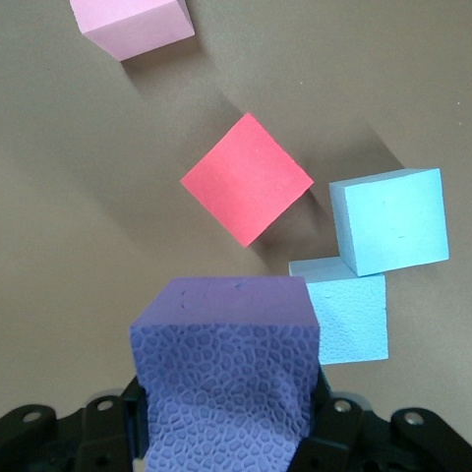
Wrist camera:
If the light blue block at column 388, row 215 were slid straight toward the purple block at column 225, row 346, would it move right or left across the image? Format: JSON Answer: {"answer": "left"}
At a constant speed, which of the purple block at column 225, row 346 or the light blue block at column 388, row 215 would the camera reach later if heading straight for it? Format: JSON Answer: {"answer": "the light blue block"}
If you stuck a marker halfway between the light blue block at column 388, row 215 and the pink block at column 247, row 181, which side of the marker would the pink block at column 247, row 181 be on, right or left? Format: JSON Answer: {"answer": "left"}
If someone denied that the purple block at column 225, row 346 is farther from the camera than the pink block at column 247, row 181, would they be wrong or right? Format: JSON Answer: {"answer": "right"}
